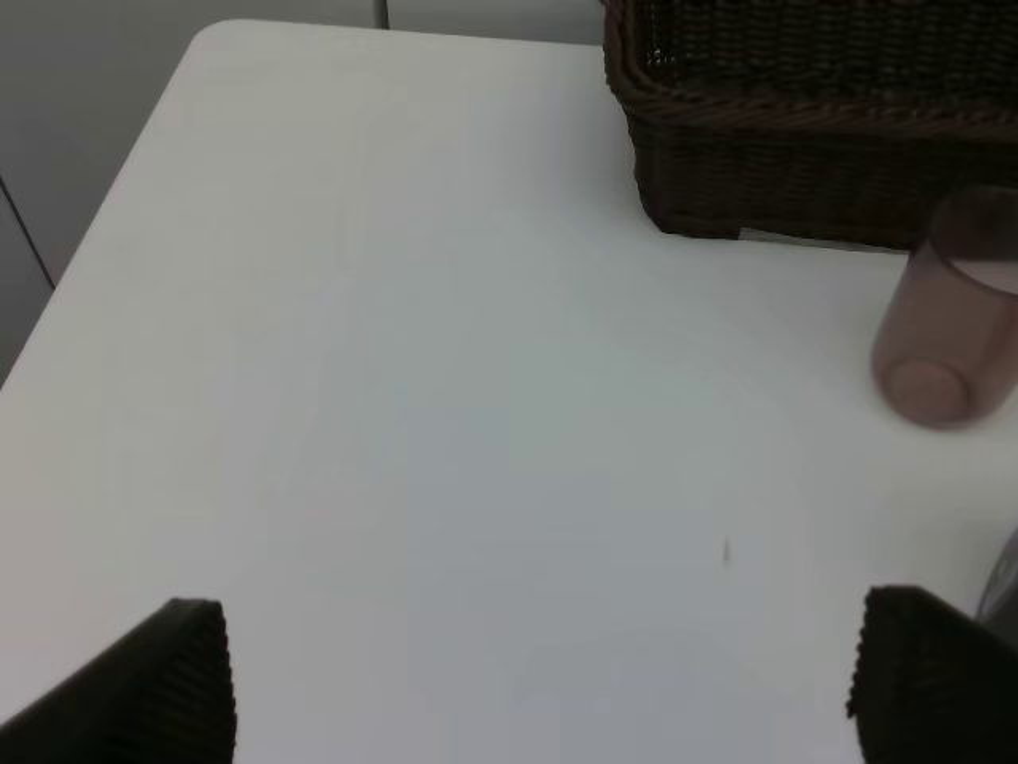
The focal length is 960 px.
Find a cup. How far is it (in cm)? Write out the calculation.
Pixel: (945, 349)
Endpoints: (944, 199), (944, 427)
Apparent size = 427 - 199 = 228 px
Physical size: about 10.6 cm
Depth = focal length * physical size / apparent size = 960 * 10.6 / 228 = 44.6 cm
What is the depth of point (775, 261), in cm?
52.8
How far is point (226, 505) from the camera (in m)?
0.42
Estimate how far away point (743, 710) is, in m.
0.37
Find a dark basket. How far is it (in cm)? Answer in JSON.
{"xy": [797, 118], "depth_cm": 44.6}
